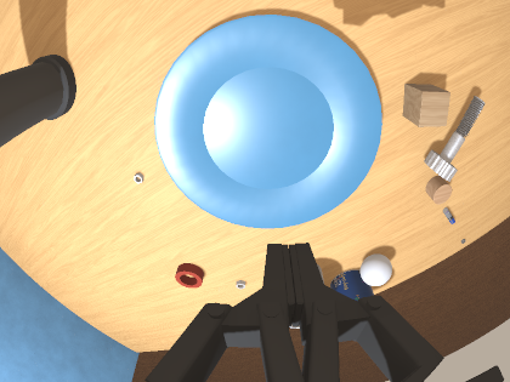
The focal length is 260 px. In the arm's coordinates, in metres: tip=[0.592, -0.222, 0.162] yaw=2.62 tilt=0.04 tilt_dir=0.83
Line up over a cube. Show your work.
Cube: pixel (425, 104)
Spot straight below the gripper: (270, 106)
Offset right in the picture: about 0.171 m
Offset up in the picture: about 0.022 m
Picture right, in the arm's axes = (cos(yaw), sin(yaw)) = (cos(2.62), sin(2.62)) = (-0.867, 0.498)
Picture up, in the arm's axes = (-sin(yaw), cos(yaw)) = (-0.498, -0.867)
Move = offset right * picture right + offset up * picture up = 0.171 * (-0.867, 0.498) + 0.022 * (-0.498, -0.867) = (-0.159, 0.066) m
Goal = tip + move = (0.592, -0.222) + (-0.159, 0.066) = (0.433, -0.156) m
Length of the move = sqrt((-0.159)^2 + 0.066^2) = 0.172 m
Lined up before the move (within 0.02 m)? 0.172 >= 0.02, so no
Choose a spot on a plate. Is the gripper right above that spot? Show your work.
Plate: pixel (267, 121)
Spot straight below the gripper: (270, 106)
Offset right in the picture: about -0.003 m
Offset up in the picture: about -0.018 m
Picture right, in the arm's axes = (cos(yaw), sin(yaw)) = (cos(2.62), sin(2.62)) = (-0.867, 0.498)
Picture up, in the arm's axes = (-sin(yaw), cos(yaw)) = (-0.498, -0.867)
Move = offset right * picture right + offset up * picture up = -0.003 * (-0.867, 0.498) + (-0.018) * (-0.498, -0.867) = (0.012, 0.014) m
Goal = tip + move = (0.592, -0.222) + (0.012, 0.014) = (0.604, -0.208) m
Length of the move = sqrt(0.012^2 + 0.014^2) = 0.018 m
Lined up (within 0.02 m)? 0.018 < 0.02, so yes
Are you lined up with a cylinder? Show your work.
Cylinder: pixel (438, 189)
Spot straight below the gripper: (270, 106)
Offset right in the picture: about 0.246 m
Offset up in the picture: about -0.101 m
Picture right, in the arm's axes = (cos(yaw), sin(yaw)) = (cos(2.62), sin(2.62)) = (-0.867, 0.498)
Picture up, in the arm's axes = (-sin(yaw), cos(yaw)) = (-0.498, -0.867)
Move = offset right * picture right + offset up * picture up = 0.246 * (-0.867, 0.498) + (-0.101) * (-0.498, -0.867) = (-0.163, 0.210) m
Goal = tip + move = (0.592, -0.222) + (-0.163, 0.210) = (0.429, -0.012) m
Length of the move = sqrt((-0.163)^2 + 0.210^2) = 0.266 m
Lined up (within 0.02 m)? 0.266 >= 0.02, so no
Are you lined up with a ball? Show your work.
Ball: pixel (375, 269)
Spot straight below the gripper: (270, 106)
Offset right in the picture: about 0.171 m
Offset up in the picture: about -0.242 m
Picture right, in the arm's axes = (cos(yaw), sin(yaw)) = (cos(2.62), sin(2.62)) = (-0.867, 0.498)
Picture up, in the arm's axes = (-sin(yaw), cos(yaw)) = (-0.498, -0.867)
Move = offset right * picture right + offset up * picture up = 0.171 * (-0.867, 0.498) + (-0.242) * (-0.498, -0.867) = (-0.028, 0.295) m
Goal = tip + move = (0.592, -0.222) + (-0.028, 0.295) = (0.564, 0.073) m
Length of the move = sqrt((-0.028)^2 + 0.295^2) = 0.296 m
Lined up (within 0.02 m)? 0.296 >= 0.02, so no
